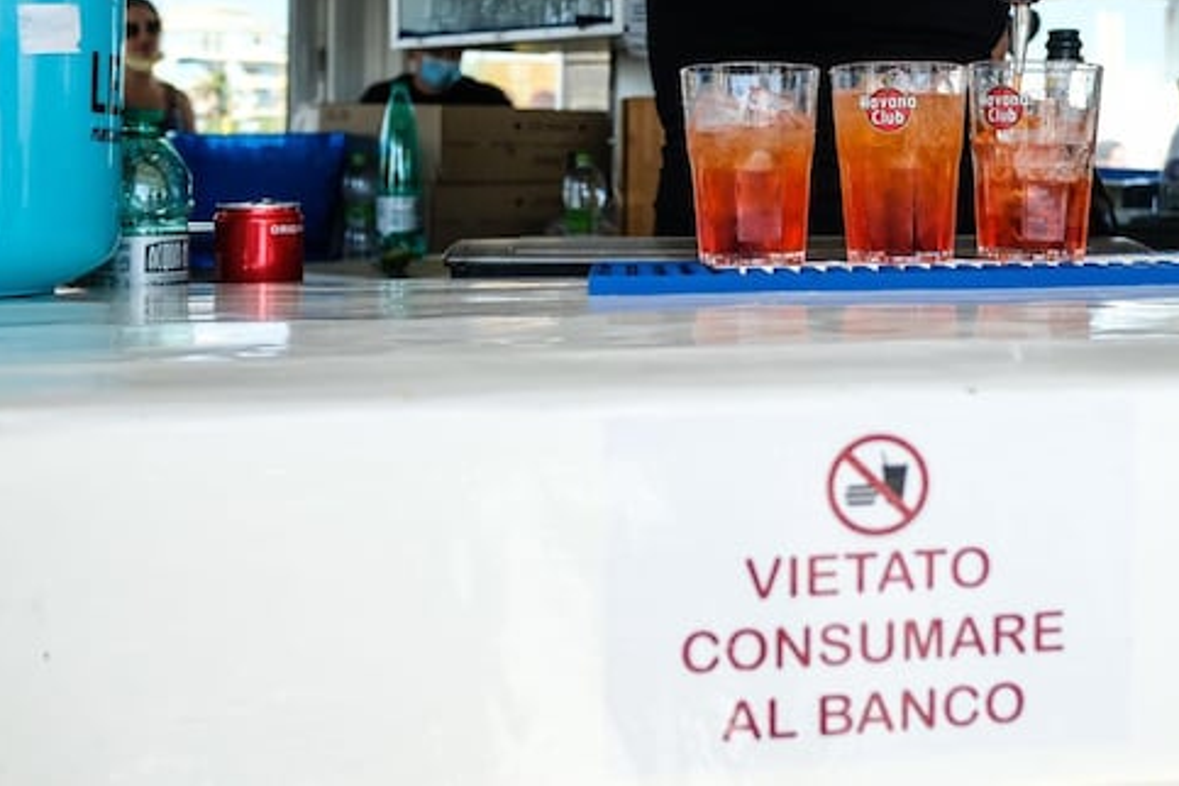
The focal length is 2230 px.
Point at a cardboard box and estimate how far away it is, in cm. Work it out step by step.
Pixel: (486, 162)
Endpoints: (318, 125), (609, 164)
Span in the image = √((609 − 318)² + (164 − 125)²) = 294 px
Real span ≈ 46.6 cm
Depth = focal length × real span / span in the image = 2230 × 46.6 / 294 = 353.5 cm
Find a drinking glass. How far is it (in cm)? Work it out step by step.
Pixel: (750, 159)
Endpoints: (750, 62), (753, 264)
Span in the image = √((753 − 750)² + (264 − 62)²) = 202 px
Real span ≈ 12.3 cm
Depth = focal length × real span / span in the image = 2230 × 12.3 / 202 = 135.8 cm
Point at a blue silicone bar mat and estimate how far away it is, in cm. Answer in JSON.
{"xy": [977, 272], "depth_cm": 129.7}
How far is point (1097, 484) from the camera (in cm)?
97.9
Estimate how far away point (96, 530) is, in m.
0.911
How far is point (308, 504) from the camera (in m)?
0.925
